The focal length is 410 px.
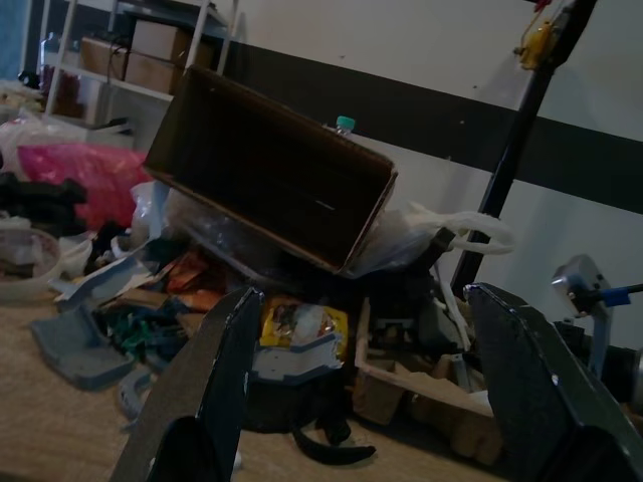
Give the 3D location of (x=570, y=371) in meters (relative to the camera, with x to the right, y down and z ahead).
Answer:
(0.043, 0.023, 0.072)

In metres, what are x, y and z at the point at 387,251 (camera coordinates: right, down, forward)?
(0.077, 0.014, 0.515)

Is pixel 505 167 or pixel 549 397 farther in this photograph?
pixel 505 167

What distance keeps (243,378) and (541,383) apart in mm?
59

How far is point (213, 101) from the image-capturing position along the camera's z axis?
17.58 inches

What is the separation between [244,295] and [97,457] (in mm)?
228

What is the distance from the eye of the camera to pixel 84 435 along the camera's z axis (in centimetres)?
26.1

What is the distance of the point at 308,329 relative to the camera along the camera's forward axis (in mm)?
409

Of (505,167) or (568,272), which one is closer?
(568,272)

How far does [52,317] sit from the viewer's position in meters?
0.324

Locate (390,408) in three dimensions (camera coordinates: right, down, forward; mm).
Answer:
(56, 146, 355)

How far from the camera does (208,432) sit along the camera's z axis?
0.218 ft

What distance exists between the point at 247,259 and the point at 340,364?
0.146 meters

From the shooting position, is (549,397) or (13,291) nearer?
(549,397)

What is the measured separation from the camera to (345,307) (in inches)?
19.49

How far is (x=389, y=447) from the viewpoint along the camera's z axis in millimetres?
338

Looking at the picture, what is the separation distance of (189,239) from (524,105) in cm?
99.7

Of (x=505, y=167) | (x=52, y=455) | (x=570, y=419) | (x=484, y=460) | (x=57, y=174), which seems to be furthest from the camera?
(x=505, y=167)

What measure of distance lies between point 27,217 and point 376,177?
1.268ft

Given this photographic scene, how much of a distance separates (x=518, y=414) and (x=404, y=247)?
43.5 centimetres

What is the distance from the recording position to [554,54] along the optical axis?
957mm

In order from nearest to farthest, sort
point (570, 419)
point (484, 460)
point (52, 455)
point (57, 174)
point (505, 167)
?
point (570, 419)
point (52, 455)
point (484, 460)
point (57, 174)
point (505, 167)

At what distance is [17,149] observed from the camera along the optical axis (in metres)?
0.574
